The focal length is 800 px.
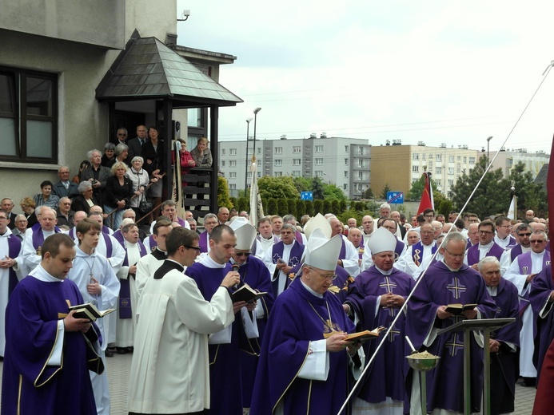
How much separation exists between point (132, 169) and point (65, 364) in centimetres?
1019

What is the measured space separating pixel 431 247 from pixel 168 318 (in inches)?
324

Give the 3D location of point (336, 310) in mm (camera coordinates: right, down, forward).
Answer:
(476, 827, 6477)

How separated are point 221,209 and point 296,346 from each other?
10.0 meters

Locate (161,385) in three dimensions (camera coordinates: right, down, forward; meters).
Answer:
(-0.95, 1.46, 6.59)

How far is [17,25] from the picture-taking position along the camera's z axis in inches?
627

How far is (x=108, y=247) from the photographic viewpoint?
508 inches

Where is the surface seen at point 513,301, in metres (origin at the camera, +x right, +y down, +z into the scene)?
(2.61, 1.03, 8.86)

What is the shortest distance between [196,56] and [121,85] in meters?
4.11

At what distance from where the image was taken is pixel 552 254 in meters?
2.60

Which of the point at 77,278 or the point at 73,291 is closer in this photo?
the point at 73,291

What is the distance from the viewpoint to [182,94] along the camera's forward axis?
17281mm

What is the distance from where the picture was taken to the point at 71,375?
21.6 feet

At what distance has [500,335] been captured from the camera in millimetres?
8383

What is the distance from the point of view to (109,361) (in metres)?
12.9

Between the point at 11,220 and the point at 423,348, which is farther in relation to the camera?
the point at 11,220

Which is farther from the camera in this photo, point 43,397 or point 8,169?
point 8,169

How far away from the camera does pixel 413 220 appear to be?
2027 centimetres

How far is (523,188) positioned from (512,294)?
5239 centimetres

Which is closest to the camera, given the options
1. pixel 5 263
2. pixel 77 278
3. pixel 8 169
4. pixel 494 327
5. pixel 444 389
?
pixel 494 327

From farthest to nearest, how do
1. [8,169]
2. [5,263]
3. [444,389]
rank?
[8,169]
[5,263]
[444,389]

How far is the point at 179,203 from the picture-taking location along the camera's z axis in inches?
675

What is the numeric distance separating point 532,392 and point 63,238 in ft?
25.5
